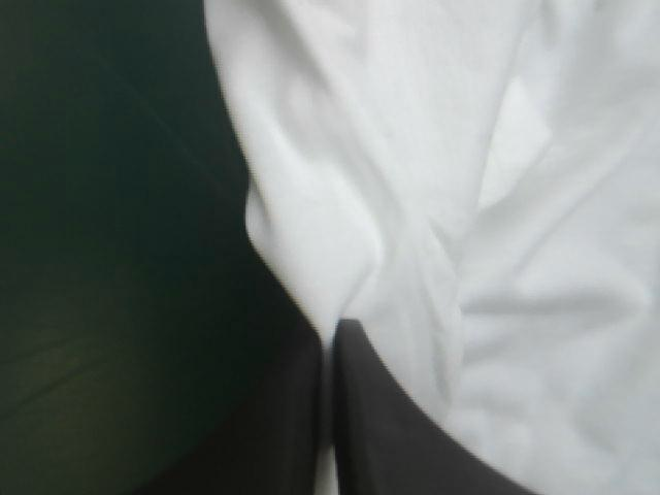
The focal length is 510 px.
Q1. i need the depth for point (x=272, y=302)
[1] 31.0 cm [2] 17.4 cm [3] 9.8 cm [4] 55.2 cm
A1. [2] 17.4 cm

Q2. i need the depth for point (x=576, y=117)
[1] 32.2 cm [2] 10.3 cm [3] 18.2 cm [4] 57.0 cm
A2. [3] 18.2 cm

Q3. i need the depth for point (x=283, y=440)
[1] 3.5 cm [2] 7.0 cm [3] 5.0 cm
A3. [2] 7.0 cm

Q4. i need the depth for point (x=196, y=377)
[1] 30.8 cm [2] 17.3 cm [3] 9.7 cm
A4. [2] 17.3 cm

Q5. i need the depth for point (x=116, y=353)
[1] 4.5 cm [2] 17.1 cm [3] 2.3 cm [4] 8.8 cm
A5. [2] 17.1 cm

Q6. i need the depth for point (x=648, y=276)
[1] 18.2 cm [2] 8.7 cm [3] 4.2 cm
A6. [1] 18.2 cm

